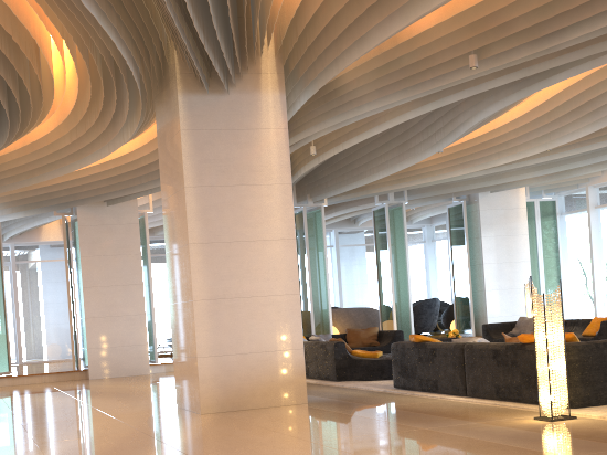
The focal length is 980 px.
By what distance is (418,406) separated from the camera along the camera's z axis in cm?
979

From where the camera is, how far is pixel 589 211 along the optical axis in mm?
23061

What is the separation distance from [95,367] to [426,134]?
841 cm

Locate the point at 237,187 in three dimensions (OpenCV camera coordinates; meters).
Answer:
(-0.73, -0.44, 10.99)

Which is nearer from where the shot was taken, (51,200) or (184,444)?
(184,444)

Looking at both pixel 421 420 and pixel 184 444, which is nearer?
pixel 184 444

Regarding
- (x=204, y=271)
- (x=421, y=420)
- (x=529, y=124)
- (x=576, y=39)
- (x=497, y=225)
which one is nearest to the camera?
(x=421, y=420)

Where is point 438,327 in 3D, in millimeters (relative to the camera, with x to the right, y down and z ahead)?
(3882, 2875, 28104)

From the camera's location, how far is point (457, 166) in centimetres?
1928

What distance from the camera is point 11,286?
2657 cm

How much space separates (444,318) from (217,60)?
59.5 ft

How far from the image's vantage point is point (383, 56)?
1161 centimetres

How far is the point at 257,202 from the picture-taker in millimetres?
11047

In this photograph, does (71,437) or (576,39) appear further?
(576,39)

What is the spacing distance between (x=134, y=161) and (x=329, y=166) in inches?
170

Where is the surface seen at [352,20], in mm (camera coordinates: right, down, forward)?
(447, -1889, 9251)

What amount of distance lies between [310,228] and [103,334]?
18.1ft

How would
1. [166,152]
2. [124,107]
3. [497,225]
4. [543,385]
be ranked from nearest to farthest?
[543,385]
[166,152]
[124,107]
[497,225]

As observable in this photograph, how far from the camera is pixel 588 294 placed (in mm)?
23500

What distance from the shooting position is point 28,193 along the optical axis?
19618mm

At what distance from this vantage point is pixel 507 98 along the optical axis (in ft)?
42.3

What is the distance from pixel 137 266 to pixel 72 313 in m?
1.76

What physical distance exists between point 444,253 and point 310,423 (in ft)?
71.3
